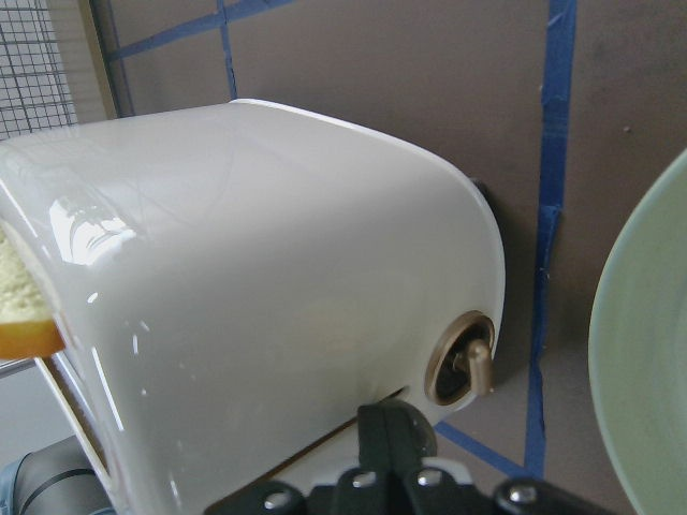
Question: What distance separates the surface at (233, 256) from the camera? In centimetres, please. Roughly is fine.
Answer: ~14 centimetres.

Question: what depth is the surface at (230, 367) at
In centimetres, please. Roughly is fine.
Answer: ~14 centimetres.

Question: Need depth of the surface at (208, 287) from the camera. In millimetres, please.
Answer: ~138 millimetres.

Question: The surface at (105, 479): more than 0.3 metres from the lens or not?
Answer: No.

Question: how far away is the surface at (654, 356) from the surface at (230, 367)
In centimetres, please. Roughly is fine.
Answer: ~13 centimetres.

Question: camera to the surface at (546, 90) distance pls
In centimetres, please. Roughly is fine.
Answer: ~18 centimetres.

